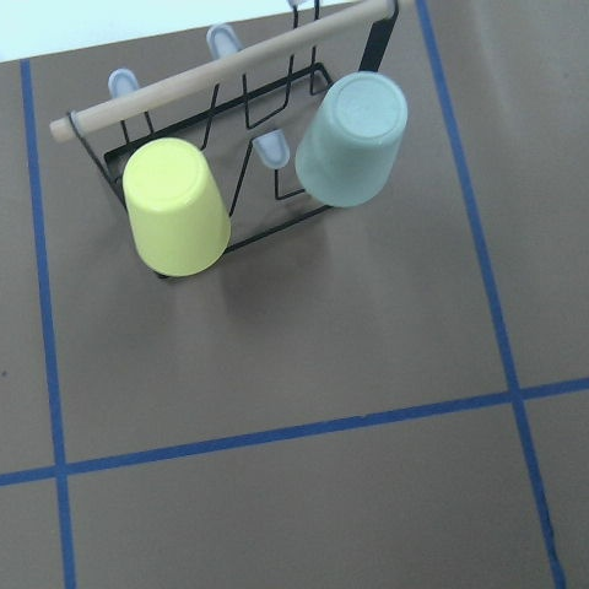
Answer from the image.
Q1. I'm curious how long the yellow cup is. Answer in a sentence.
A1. It's about 104 mm long.

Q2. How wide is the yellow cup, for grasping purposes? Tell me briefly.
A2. Around 65 mm, I'd say.

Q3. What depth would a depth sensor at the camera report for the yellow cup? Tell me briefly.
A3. Roughly 389 mm from the viewpoint.

